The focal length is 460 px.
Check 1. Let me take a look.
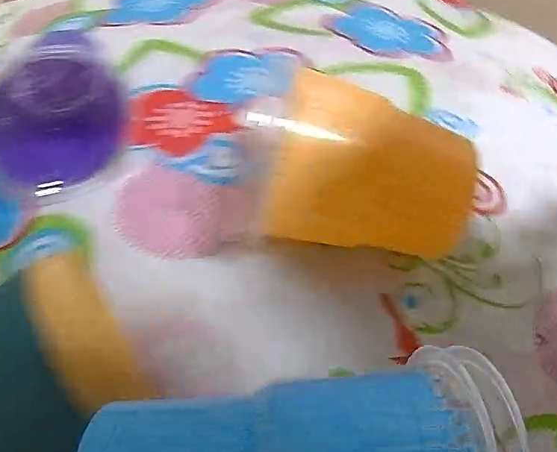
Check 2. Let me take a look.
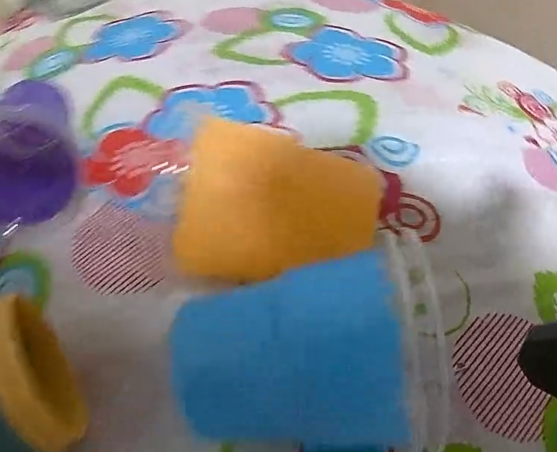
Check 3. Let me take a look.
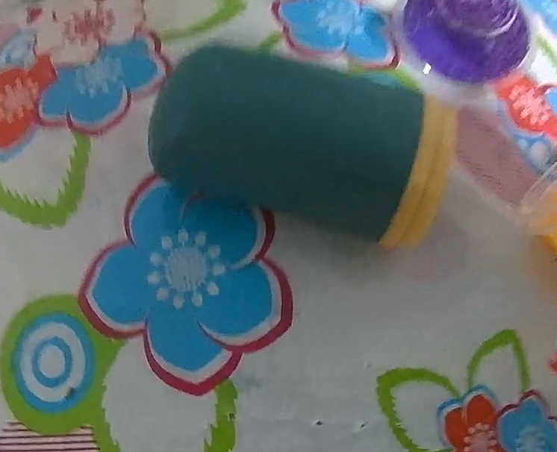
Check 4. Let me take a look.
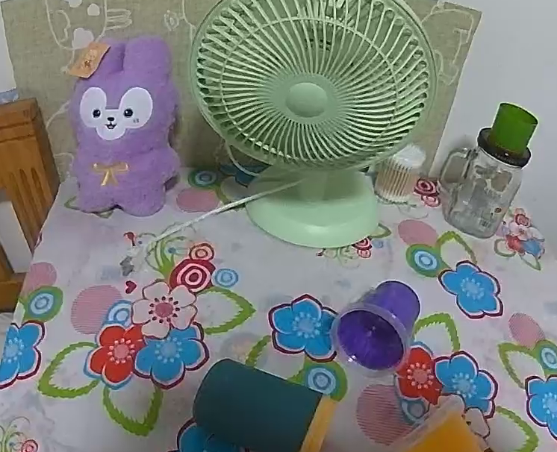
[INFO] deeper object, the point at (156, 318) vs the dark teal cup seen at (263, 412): point at (156, 318)
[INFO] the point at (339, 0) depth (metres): 0.336
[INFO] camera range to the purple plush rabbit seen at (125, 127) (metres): 0.515
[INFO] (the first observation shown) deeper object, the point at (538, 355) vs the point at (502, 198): point at (502, 198)
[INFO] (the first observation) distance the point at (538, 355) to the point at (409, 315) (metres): 0.061
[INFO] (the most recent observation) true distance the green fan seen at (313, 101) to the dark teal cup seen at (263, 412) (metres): 0.259
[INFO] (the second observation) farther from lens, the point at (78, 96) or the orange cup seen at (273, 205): point at (78, 96)
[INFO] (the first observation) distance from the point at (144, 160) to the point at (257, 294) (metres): 0.095
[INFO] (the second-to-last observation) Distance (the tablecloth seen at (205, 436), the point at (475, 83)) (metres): 0.237
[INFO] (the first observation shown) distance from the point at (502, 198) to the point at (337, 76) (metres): 0.117
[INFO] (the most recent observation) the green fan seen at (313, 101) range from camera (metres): 0.382
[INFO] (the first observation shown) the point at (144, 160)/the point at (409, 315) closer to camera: point at (409, 315)
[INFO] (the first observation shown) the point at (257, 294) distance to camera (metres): 0.179
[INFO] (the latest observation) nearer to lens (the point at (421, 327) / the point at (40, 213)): point at (421, 327)
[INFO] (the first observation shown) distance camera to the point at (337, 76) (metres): 0.265
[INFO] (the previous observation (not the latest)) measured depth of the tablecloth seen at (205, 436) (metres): 0.157
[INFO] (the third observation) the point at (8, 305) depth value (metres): 0.173
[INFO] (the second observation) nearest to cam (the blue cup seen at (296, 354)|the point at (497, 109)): blue cup seen at (296, 354)
